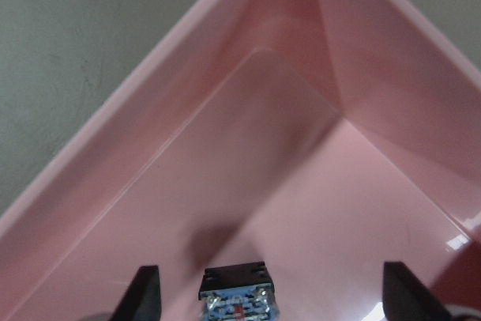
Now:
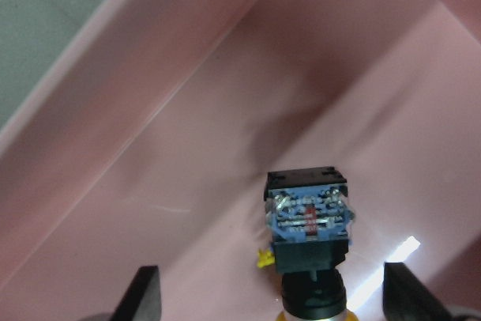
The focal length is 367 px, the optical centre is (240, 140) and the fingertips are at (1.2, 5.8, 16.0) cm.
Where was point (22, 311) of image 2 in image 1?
out of view
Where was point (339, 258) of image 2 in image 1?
out of view
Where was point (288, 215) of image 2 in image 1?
[219, 315]
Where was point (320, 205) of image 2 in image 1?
[247, 305]
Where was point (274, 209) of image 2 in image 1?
[206, 310]
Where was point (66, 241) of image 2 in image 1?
out of view
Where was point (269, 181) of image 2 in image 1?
[203, 281]
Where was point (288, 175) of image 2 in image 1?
[222, 273]
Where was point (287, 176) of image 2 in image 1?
[220, 275]
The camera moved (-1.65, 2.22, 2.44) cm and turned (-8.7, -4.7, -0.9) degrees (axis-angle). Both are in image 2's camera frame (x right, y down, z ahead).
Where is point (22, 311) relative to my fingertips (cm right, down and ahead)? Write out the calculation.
Same point in image 1: out of view, so can't triangulate
Depth ≈ 19.8 cm
Right of the camera ≈ -11.9 cm
Down from the camera ≈ 9.3 cm
Offset = (right, down, depth) - fingertips = (-11.9, 9.3, 19.8) - (1.2, 5.8, 16.0) = (-13.1, 3.5, 3.8) cm
Between the fingers? no
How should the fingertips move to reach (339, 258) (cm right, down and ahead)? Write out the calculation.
Same point in image 1: out of view, so can't triangulate
Depth ≈ 15.5 cm
Right of the camera = (x - centre x) × depth / focal length = (339 - 240) × 15.5 / 367 = 4.2 cm
Down from the camera = (y - centre y) × depth / focal length = (258 - 140) × 15.5 / 367 = 5.0 cm
Offset = (right, down, depth) - fingertips = (4.2, 5.0, 15.5) - (1.2, 5.8, 16.0) = (3.0, -0.8, -0.5) cm
Between the fingers? maybe
